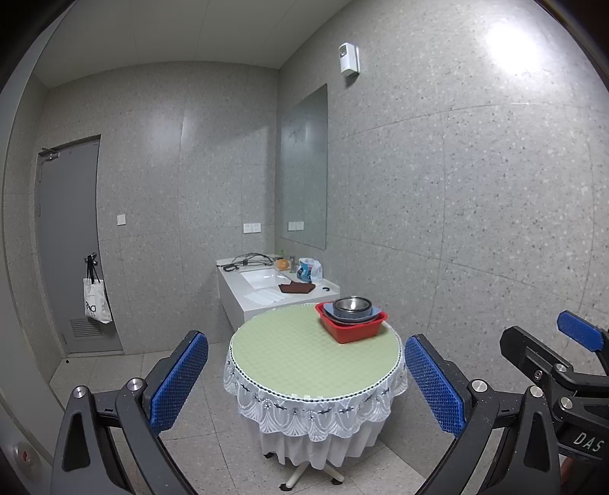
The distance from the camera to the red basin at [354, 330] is 0.730 meters.
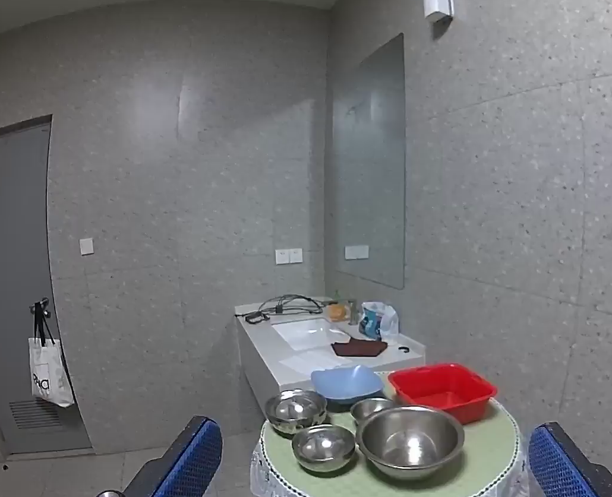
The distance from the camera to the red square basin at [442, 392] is 0.872 meters.
